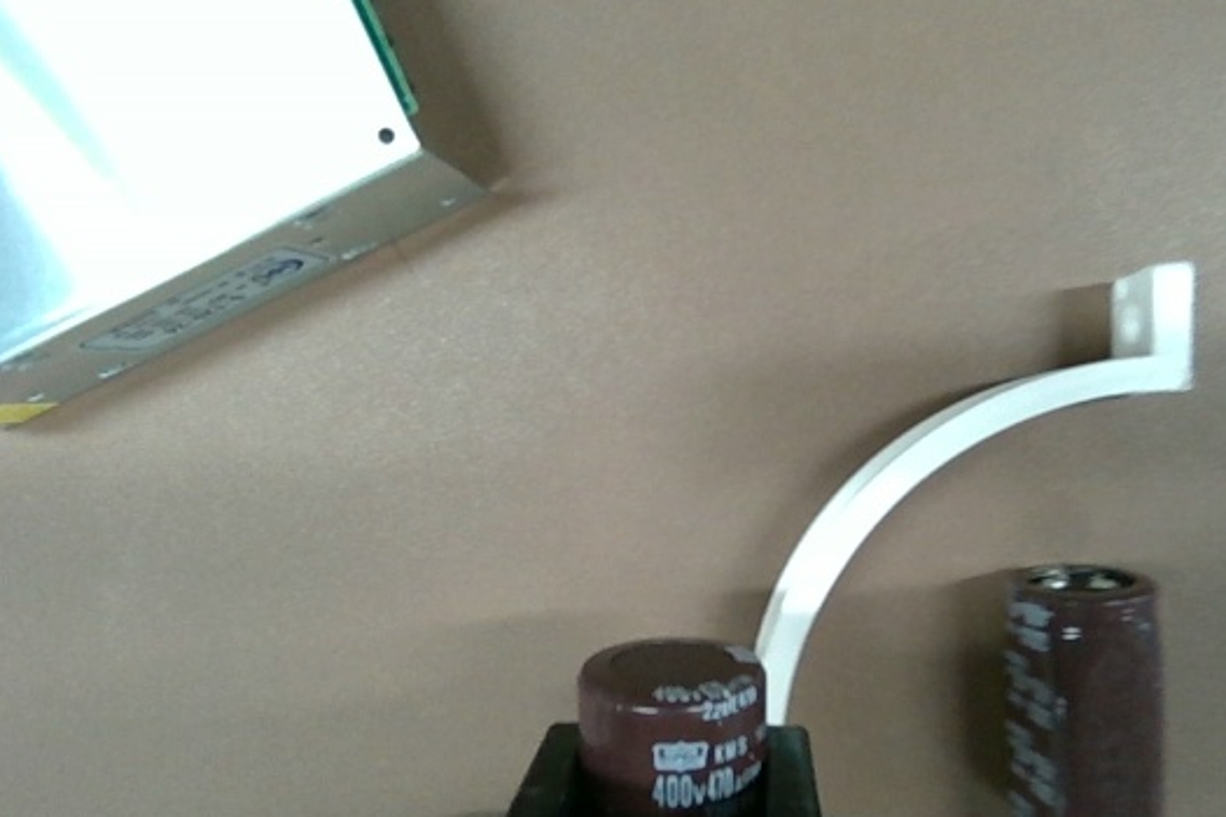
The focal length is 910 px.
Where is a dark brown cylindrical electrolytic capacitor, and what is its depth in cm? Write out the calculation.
Position in the image: (1084, 724)
Opposite edges: (1007, 725), (1161, 725)
Size in pixels = 1161 - 1007 = 154 px
True size ≈ 3.1 cm
Depth = focal length × true size / size in pixels = 910 × 3.1 / 154 = 18.3 cm
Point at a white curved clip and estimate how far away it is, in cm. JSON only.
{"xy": [1152, 304], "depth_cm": 17.5}
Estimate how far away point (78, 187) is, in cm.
16.6
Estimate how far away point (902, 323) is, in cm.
20.0
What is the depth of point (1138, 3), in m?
0.191
